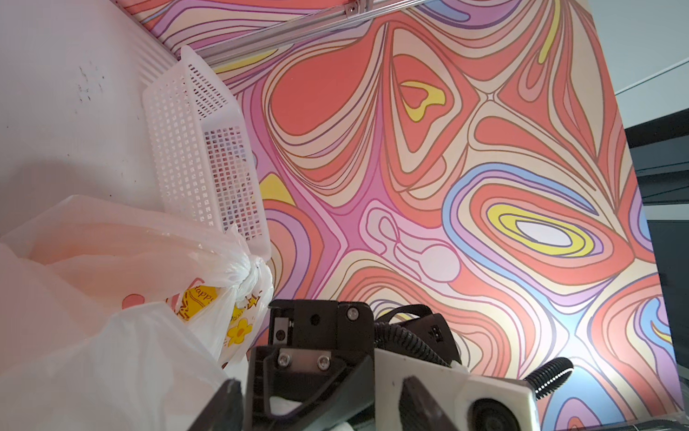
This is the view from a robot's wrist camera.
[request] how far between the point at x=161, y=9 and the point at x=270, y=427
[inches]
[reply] 28.8 inches
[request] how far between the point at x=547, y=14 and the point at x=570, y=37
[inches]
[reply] 2.8 inches
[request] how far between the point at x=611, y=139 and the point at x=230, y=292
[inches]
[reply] 33.8 inches
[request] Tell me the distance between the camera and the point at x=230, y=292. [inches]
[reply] 13.4 inches
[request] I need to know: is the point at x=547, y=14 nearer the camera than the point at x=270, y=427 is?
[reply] nope
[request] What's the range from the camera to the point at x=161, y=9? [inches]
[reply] 23.0 inches
